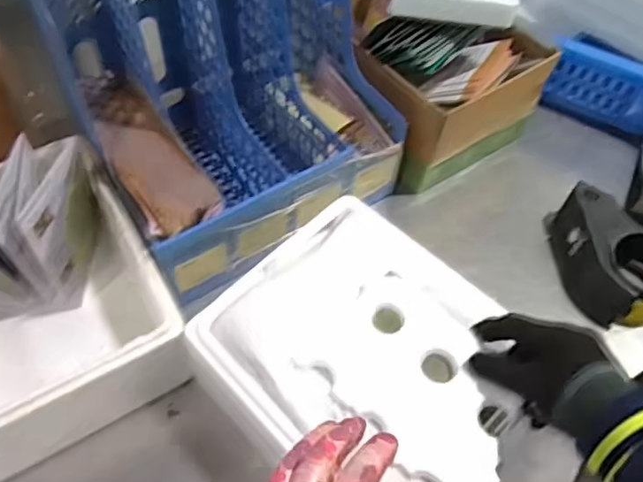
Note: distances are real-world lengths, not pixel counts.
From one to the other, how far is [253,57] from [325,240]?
0.302 meters

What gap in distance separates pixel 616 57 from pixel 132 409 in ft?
2.493

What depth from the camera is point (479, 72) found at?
27.70 inches

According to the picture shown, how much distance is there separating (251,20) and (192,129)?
0.605 ft

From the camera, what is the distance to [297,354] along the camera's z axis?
0.489 metres

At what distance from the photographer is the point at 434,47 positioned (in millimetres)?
668

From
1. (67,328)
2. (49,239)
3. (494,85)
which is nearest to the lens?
(49,239)

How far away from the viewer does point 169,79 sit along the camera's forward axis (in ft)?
2.414

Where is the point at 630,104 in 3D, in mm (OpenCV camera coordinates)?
(408, -184, 802)

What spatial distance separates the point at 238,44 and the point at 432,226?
0.347 metres

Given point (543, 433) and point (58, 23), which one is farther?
point (58, 23)

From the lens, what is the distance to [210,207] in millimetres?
555

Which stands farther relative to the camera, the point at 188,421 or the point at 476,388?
the point at 188,421

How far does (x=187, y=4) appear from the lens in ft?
2.041

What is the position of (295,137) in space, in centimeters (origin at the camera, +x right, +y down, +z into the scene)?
(-3.5, -13.4, 73.1)

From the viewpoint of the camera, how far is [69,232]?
1.917 ft

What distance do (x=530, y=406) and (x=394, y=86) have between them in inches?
14.90

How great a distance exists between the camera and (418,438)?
0.453 m

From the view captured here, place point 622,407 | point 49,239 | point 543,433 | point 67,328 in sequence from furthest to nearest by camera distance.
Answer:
point 67,328, point 49,239, point 543,433, point 622,407

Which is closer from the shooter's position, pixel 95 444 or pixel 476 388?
pixel 476 388

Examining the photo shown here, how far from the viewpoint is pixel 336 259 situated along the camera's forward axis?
1.793 feet

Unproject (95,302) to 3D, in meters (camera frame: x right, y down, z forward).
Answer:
(-0.260, 0.071, 0.634)

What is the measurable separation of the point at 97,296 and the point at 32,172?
0.160 meters
